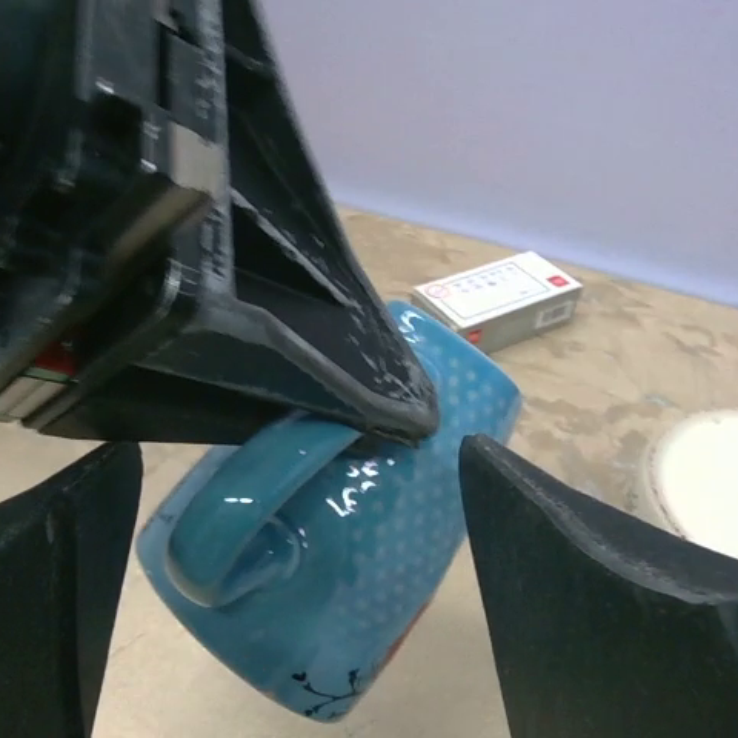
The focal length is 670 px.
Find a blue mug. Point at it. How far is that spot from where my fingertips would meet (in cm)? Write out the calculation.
Where the fingertips would meet: pixel (298, 448), depth: about 15.0 cm
Blue mug: pixel (305, 534), depth: about 14.5 cm
Forward = object depth - fingertip depth = 14.5 - 15.0 = -0.5 cm
Right of the fingertips: about 0.1 cm
Down from the fingertips: about 1.8 cm
Straight-line distance = sqrt(forward^2 + right^2 + down^2) = sqrt((-0.5)^2 + 0.1^2 + 1.8^2) = 1.9 cm
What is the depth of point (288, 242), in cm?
12.0
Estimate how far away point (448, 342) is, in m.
0.18
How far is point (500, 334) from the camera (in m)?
0.46
